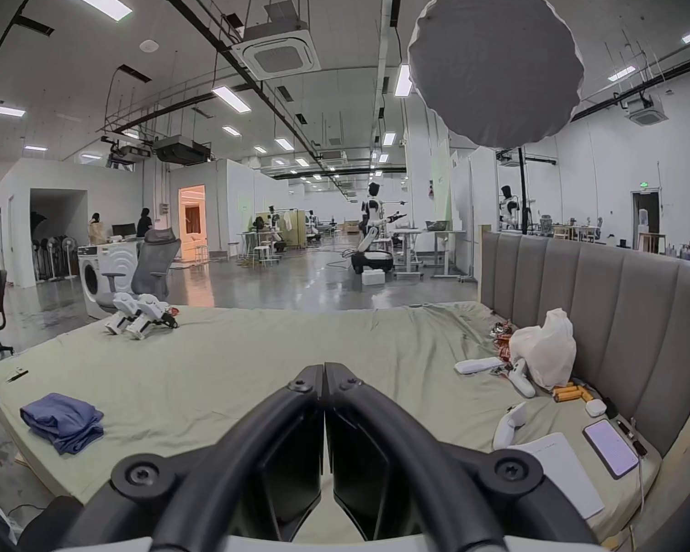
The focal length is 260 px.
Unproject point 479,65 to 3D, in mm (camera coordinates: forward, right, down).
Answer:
(770, 600, -882)

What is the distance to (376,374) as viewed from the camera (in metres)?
0.698

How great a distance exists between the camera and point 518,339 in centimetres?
62.3

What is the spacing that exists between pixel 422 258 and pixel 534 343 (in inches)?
187.97

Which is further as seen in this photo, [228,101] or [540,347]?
[228,101]

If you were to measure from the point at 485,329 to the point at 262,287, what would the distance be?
11.619 ft

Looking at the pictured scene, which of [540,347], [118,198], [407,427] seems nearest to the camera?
[407,427]

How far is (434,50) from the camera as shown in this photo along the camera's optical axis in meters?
0.807

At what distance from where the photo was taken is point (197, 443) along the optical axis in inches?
15.97

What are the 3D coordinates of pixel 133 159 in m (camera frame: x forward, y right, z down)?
(5.260, -6.068, -3.241)

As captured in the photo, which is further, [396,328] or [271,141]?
[271,141]

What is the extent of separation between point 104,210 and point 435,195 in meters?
7.882

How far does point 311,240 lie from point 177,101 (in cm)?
581.7

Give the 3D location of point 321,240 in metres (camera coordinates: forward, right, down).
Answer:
(7.517, -0.698, -1.045)

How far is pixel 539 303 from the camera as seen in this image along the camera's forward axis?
70.0cm

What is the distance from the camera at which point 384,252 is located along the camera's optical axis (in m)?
4.284

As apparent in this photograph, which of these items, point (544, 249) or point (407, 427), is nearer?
point (407, 427)

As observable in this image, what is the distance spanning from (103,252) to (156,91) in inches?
237.60

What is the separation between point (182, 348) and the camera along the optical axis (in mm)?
806

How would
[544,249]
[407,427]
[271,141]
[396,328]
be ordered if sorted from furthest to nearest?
[271,141] > [396,328] > [544,249] > [407,427]

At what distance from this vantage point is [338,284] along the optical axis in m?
3.878

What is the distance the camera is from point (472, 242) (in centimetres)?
336.5

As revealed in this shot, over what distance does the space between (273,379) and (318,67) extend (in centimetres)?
401.9
